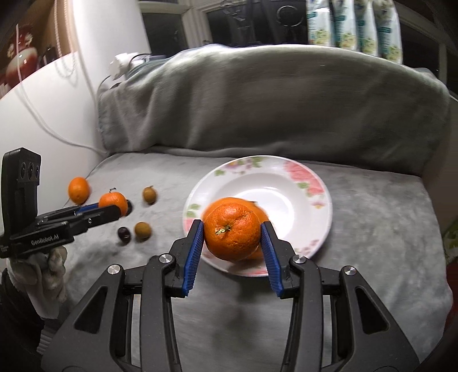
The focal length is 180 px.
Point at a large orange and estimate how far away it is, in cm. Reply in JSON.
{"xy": [231, 226], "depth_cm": 10.8}
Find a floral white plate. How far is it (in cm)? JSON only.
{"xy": [294, 198], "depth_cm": 22.1}
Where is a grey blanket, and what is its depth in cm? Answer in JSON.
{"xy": [318, 104], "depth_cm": 22.1}
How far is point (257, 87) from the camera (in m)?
0.236
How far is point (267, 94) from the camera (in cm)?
23.9
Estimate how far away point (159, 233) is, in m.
0.230
